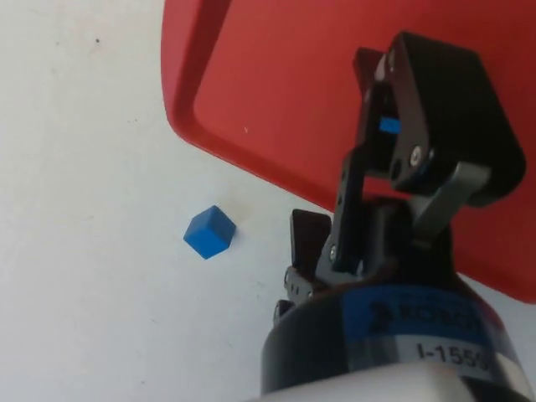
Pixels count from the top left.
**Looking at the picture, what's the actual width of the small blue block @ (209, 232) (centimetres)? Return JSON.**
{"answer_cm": 3.9}

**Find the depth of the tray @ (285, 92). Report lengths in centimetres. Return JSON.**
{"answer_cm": 36.7}

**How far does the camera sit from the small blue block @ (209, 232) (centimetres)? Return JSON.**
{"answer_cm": 41.9}

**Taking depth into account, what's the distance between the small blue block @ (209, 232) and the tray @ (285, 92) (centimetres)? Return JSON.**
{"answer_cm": 13.1}

